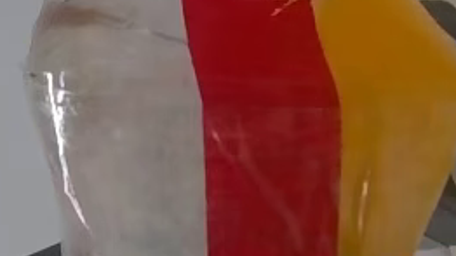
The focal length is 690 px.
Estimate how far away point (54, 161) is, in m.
0.069
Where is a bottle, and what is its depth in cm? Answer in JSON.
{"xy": [249, 101], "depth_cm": 6.0}
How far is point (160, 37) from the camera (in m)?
0.064
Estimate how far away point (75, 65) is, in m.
0.065
